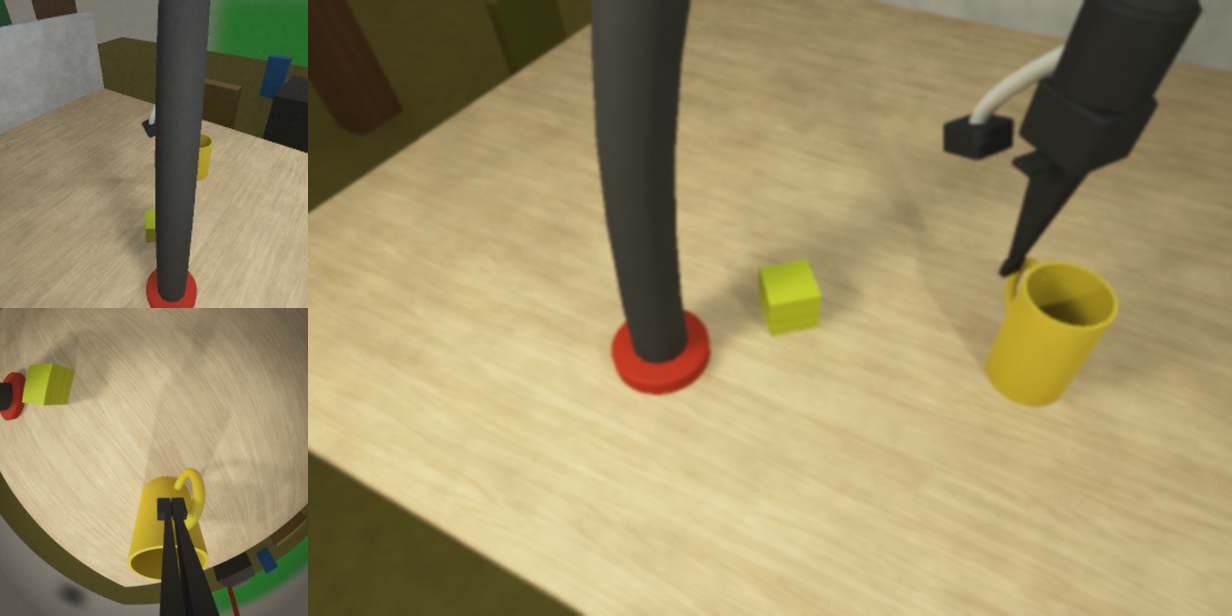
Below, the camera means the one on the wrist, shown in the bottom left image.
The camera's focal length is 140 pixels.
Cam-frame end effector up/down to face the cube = up
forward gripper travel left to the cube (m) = 0.043
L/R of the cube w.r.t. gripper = left
